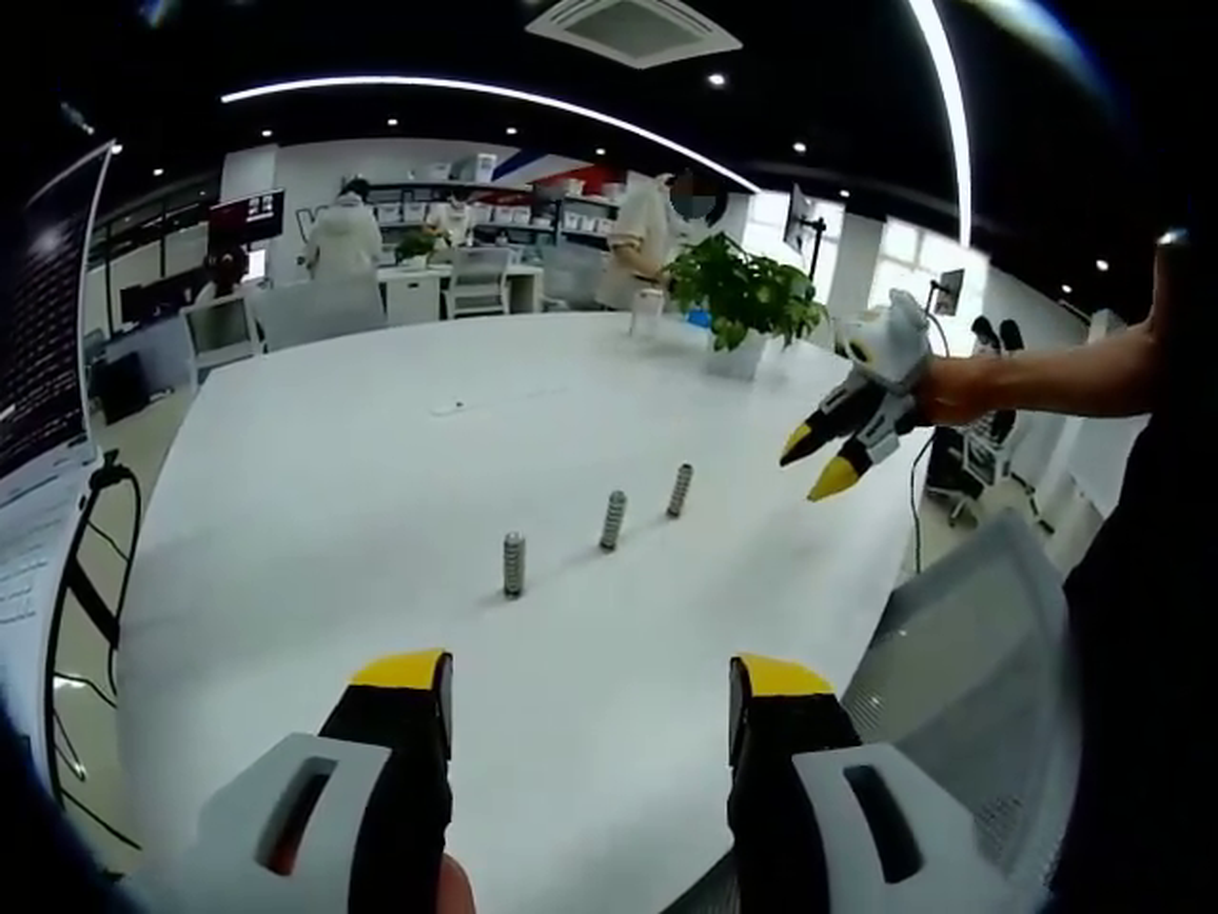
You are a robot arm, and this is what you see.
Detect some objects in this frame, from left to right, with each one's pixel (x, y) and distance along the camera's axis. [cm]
- gray mesh chair: [301, 313], 91.1 cm
- green potted plant: [412, 252], 289.6 cm
- gray mesh chair: [476, 286], 279.5 cm
- metal spring: [514, 543], 26.8 cm
- metal spring: [617, 503], 32.8 cm
- green potted plant: [748, 299], 77.9 cm

